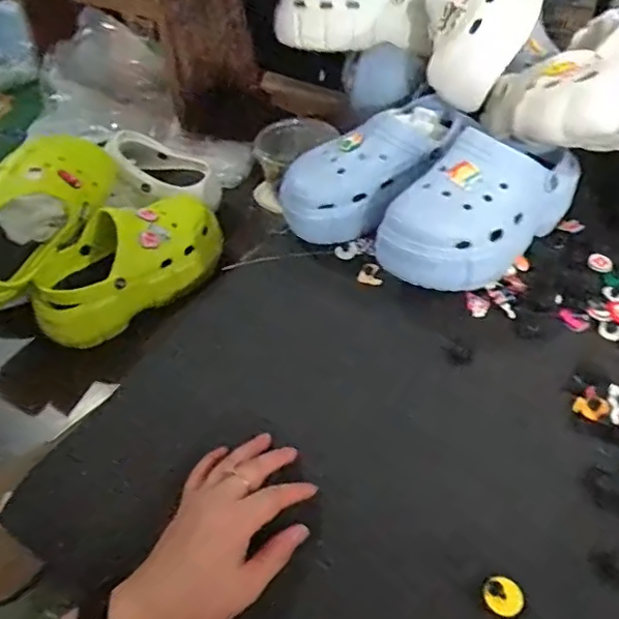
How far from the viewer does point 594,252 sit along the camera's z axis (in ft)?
2.036

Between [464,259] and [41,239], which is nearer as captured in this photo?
[464,259]

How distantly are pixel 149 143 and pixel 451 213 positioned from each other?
51.3 centimetres

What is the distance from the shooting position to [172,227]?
0.726m

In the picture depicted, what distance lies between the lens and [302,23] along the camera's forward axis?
2.589 ft

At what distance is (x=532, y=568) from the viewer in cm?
40.4

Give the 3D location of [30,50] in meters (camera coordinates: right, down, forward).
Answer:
(-0.488, -0.453, 1.012)

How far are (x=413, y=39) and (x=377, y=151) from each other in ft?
0.857

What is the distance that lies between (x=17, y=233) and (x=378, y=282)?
39.9 cm

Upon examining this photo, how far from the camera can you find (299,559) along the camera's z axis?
0.421 m

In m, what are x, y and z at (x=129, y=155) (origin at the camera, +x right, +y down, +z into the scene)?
(-0.265, -0.227, 0.853)

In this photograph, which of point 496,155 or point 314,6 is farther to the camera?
point 314,6

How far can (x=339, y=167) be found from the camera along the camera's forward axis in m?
0.631

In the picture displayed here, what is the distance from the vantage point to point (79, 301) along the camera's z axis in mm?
657

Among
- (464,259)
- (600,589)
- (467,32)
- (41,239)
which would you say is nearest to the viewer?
(600,589)

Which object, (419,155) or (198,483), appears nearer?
(198,483)

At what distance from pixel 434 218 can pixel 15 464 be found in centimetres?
50.3

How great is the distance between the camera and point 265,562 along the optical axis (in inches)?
16.07

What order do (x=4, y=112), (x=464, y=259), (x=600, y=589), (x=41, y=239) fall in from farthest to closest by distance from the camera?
(x=4, y=112), (x=41, y=239), (x=464, y=259), (x=600, y=589)

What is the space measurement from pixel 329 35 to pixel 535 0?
11.07 inches

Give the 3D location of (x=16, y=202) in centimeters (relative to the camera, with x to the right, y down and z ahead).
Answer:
(-31.2, -11.4, 61.4)

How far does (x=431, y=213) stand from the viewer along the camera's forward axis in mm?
553

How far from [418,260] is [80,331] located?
41.0 cm
